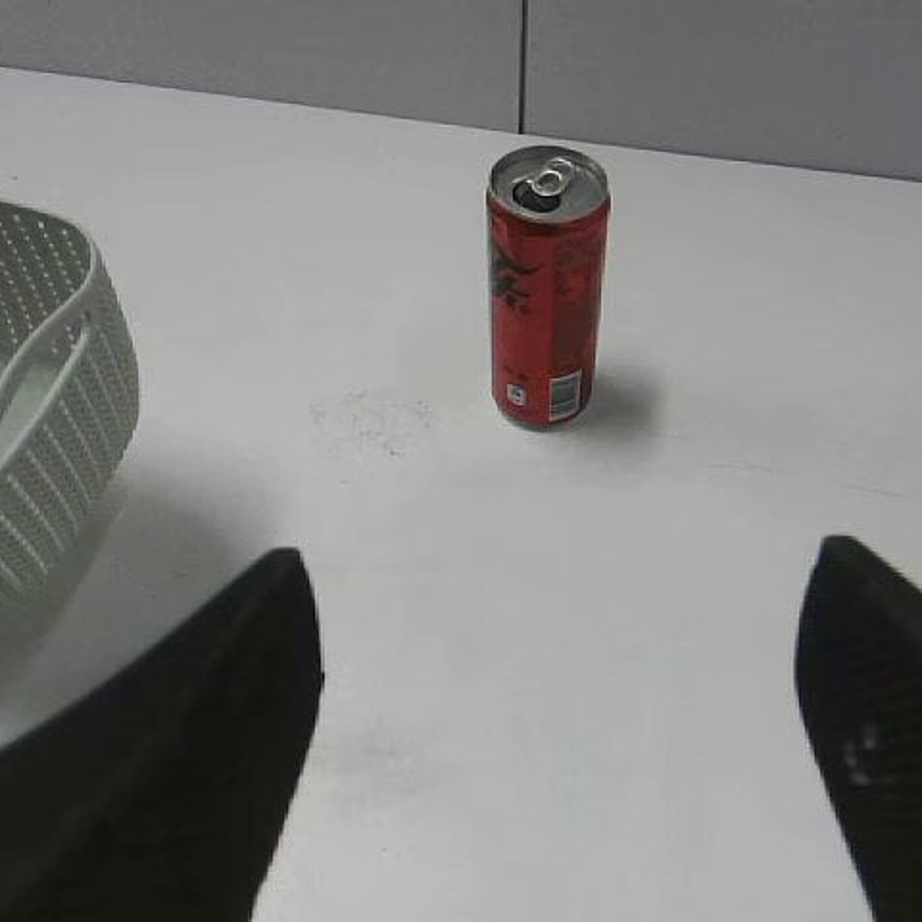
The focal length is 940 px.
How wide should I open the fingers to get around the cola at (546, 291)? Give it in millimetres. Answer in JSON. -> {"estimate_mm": 52}
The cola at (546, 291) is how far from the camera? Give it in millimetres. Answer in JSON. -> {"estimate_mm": 423}
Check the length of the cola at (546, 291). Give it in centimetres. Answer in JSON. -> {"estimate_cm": 14}
